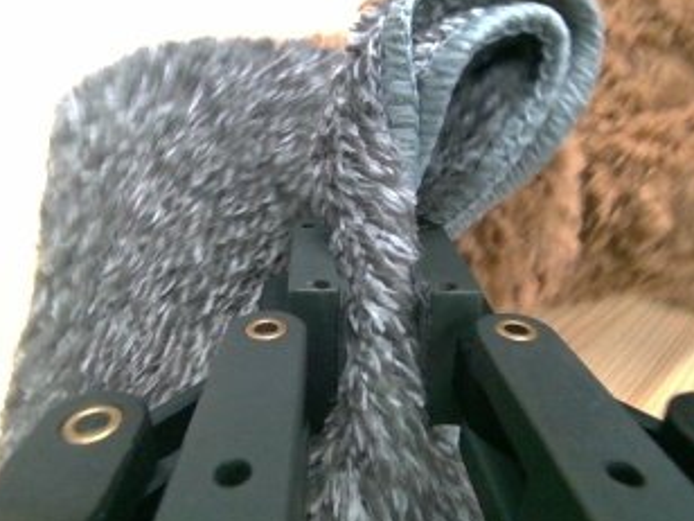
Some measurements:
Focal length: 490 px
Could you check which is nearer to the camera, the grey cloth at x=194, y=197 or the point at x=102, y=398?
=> point at x=102, y=398
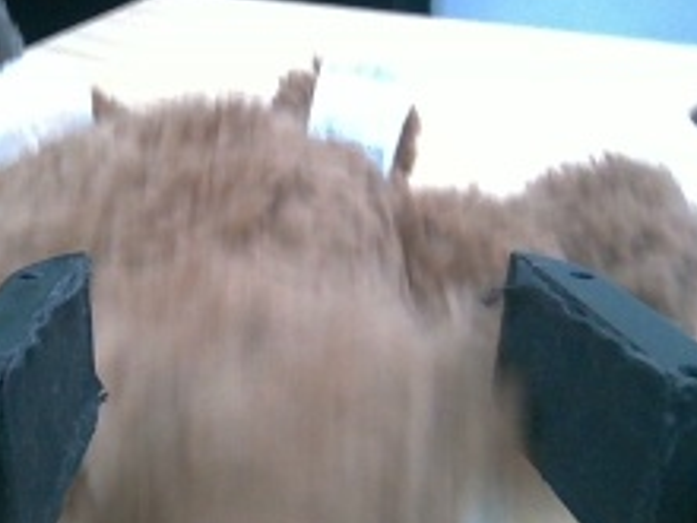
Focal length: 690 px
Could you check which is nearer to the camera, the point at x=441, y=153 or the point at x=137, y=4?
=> point at x=441, y=153
